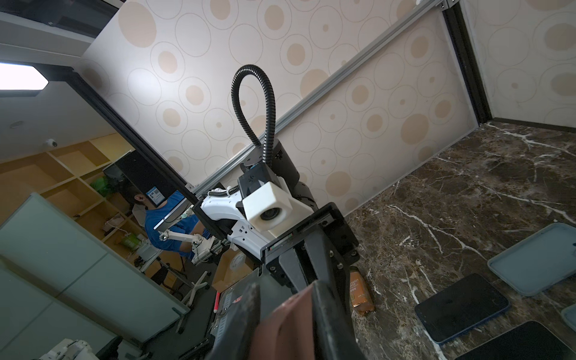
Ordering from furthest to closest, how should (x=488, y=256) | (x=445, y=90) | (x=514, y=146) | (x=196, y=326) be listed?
(x=445, y=90), (x=514, y=146), (x=488, y=256), (x=196, y=326)

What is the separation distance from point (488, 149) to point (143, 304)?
10.141ft

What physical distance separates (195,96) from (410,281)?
0.80 meters

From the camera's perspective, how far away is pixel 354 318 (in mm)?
493

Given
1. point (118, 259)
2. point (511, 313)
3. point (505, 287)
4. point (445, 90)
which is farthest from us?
point (118, 259)

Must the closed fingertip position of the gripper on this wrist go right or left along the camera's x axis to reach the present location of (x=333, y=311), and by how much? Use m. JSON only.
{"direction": "right", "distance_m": 0.018}

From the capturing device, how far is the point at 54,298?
1.97m

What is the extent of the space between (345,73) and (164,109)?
61.0 cm

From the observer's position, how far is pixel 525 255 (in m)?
0.39

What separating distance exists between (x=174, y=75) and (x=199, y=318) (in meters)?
0.75

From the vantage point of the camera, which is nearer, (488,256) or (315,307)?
(315,307)

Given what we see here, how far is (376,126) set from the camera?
0.74 metres

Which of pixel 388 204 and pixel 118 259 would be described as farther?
pixel 118 259

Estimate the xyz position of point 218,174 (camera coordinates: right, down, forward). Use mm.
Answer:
(-260, -12, 752)

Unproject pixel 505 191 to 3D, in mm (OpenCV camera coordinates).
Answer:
(534, 31, 492)

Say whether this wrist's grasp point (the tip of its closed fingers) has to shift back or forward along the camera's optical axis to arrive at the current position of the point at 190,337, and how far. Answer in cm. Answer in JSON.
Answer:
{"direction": "back", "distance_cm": 2.6}

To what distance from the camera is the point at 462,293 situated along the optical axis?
40.0 centimetres

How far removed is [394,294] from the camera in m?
0.48

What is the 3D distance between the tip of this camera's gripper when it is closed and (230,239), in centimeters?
46.8

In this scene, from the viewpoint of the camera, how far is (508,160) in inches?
21.40

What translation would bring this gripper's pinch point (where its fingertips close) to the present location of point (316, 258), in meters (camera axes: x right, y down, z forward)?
(0.027, 0.019, 0.092)

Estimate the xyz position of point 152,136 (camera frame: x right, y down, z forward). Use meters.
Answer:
(-0.475, -0.137, 0.705)

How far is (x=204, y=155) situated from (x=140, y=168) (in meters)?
0.31

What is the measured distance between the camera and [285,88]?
2.225ft

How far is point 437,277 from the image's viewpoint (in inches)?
17.80

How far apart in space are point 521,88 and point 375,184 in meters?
0.48

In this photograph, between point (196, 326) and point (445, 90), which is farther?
point (445, 90)
